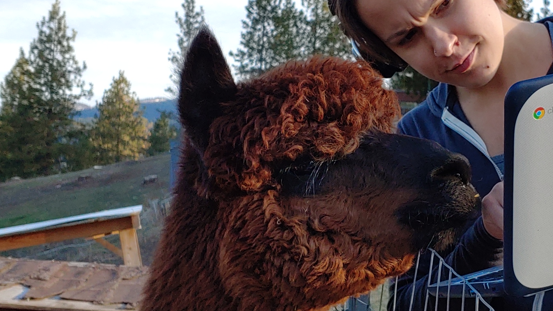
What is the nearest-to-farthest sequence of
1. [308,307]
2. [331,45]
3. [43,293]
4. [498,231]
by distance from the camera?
[498,231]
[308,307]
[43,293]
[331,45]

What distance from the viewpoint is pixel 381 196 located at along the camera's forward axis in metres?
1.64

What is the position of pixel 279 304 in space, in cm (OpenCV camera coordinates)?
(1, 38, 170)

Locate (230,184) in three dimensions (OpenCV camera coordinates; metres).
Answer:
(-0.11, 0.07, 1.75)

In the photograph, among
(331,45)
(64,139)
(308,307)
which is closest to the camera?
(308,307)

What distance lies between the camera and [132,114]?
180 ft

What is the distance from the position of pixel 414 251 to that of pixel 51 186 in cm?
3482

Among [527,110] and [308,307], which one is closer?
[527,110]

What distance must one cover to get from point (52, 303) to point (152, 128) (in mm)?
61442

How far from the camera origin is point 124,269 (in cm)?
596

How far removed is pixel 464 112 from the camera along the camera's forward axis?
201cm

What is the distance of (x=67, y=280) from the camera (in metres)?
5.73

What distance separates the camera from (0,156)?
4734cm

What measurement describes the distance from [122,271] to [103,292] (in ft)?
1.87

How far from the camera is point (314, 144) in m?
1.70

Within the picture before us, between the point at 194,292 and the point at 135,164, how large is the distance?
34.3 meters

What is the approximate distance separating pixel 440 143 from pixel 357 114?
16.1 inches

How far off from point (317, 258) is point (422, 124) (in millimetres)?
764

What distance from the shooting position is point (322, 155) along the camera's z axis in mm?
1697

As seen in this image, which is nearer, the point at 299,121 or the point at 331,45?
the point at 299,121

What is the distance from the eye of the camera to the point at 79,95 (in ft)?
162

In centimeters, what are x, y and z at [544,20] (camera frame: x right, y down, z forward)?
(84, -43, 196)

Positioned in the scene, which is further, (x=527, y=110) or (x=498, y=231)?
(x=498, y=231)
